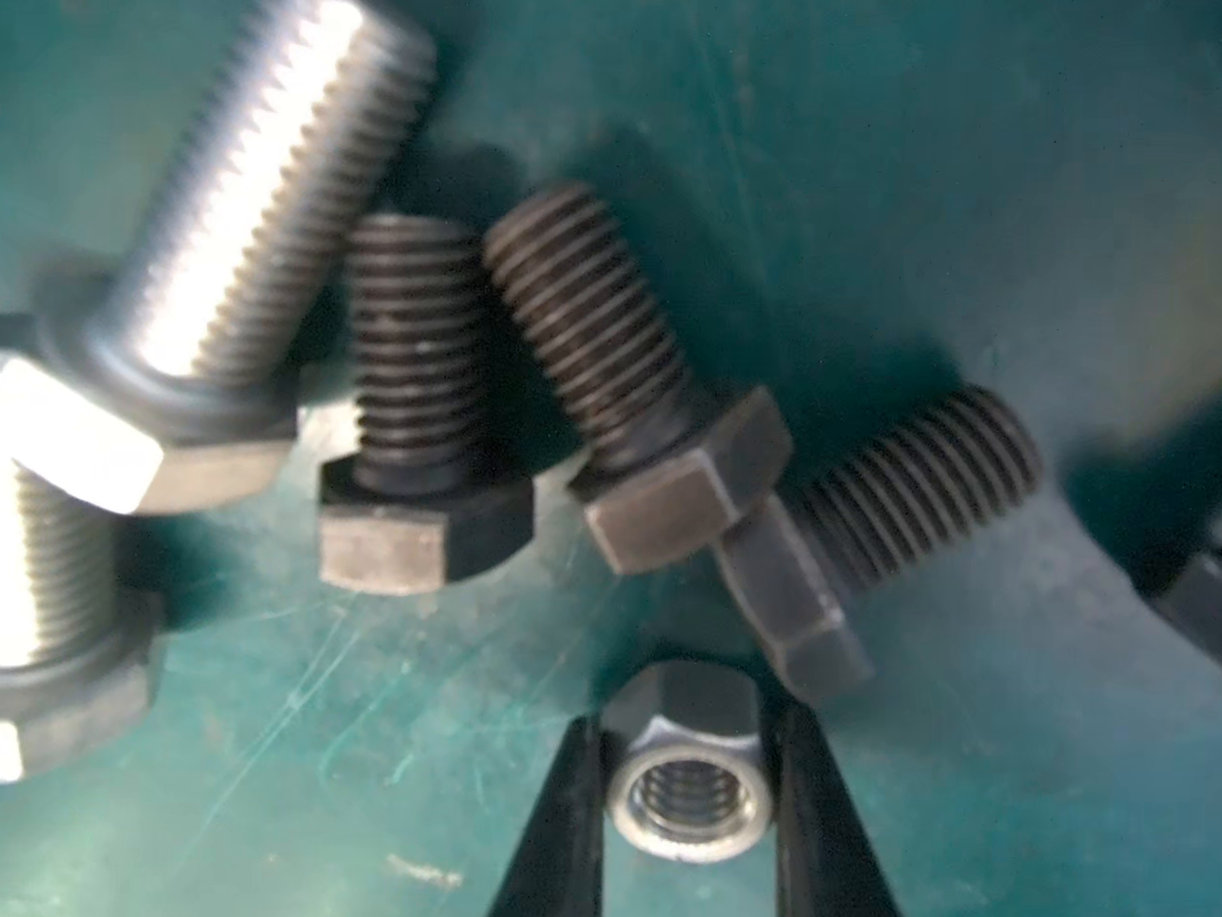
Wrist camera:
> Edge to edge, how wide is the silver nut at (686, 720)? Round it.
2 cm
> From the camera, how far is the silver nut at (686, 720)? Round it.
8 cm
